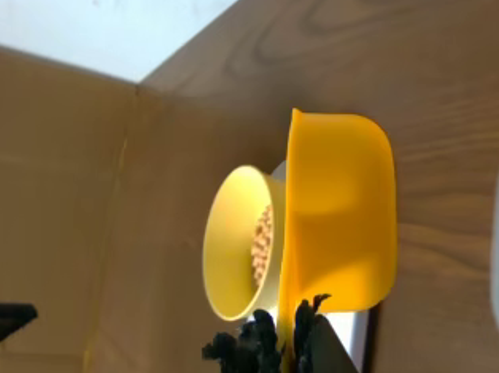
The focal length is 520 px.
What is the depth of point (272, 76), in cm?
59.1
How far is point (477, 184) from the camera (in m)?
0.318
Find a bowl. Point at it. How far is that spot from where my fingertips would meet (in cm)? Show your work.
Where the fingertips would meet: at (270, 365), depth: about 9.5 cm
Bowl: at (250, 192), depth: about 43.3 cm
Ahead = object depth - fingertip depth = 43.3 - 9.5 = 33.8 cm
Right of the fingertips: about -1.8 cm
Down from the fingertips: about -2.1 cm
Total distance = sqrt(ahead^2 + right^2 + down^2) = sqrt(33.8^2 + (-1.8)^2 + (-2.1)^2) = 33.9 cm
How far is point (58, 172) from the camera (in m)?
1.079
